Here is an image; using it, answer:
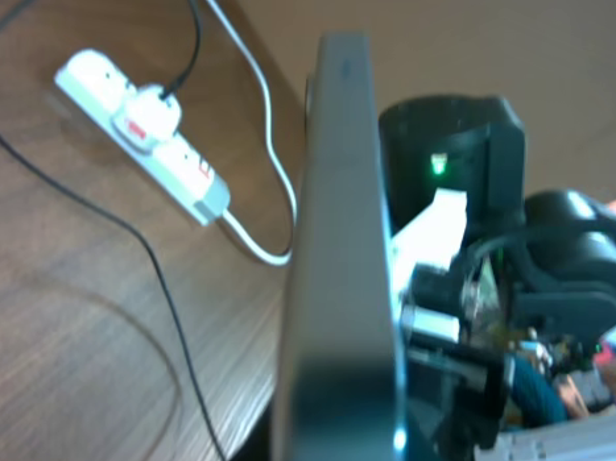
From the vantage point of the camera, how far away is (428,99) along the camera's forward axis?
224mm

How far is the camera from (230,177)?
571mm

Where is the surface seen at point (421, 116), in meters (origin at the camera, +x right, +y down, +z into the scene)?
(0.057, -0.057, 0.211)

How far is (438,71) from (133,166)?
1.860 ft

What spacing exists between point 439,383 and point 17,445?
265mm

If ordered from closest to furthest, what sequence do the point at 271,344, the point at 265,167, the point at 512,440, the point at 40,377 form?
the point at 40,377
the point at 512,440
the point at 271,344
the point at 265,167

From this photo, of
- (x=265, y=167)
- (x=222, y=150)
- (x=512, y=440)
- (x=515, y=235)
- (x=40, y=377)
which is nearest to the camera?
(x=515, y=235)

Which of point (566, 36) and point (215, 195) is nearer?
point (215, 195)

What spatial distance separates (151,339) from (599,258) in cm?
34.3

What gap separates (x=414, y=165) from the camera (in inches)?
7.86

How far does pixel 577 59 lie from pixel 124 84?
27.39 inches

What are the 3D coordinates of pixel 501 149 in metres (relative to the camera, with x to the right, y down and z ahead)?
(0.091, -0.038, 0.196)

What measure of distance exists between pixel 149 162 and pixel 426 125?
13.09 inches

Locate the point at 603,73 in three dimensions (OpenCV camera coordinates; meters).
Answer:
(0.496, -0.265, 0.681)

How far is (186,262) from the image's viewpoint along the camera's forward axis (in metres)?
0.45

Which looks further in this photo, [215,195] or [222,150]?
[222,150]

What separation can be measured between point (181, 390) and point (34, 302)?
0.14 meters

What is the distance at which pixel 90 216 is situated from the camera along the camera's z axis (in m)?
0.38

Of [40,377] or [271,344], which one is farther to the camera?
[271,344]

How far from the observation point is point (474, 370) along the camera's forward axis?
6.89 inches

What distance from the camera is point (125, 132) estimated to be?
41.5 centimetres

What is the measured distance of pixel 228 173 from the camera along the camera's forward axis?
0.57 meters

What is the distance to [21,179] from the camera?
35.0 cm
